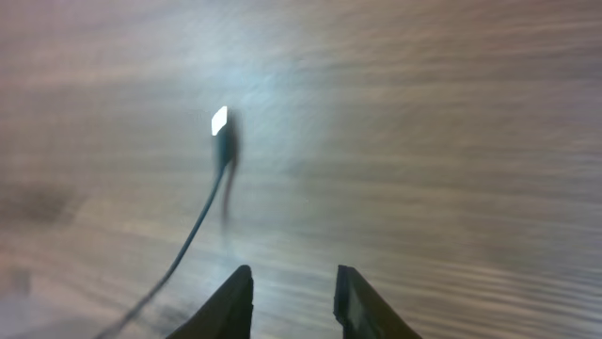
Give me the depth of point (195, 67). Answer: roughly 9.8 inches
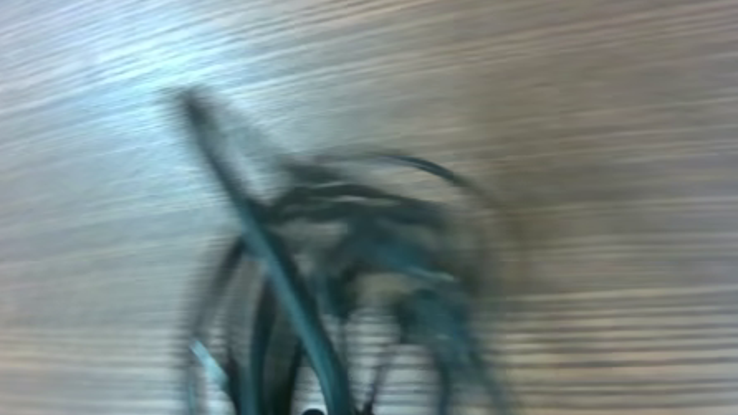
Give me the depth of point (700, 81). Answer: roughly 7.3 inches
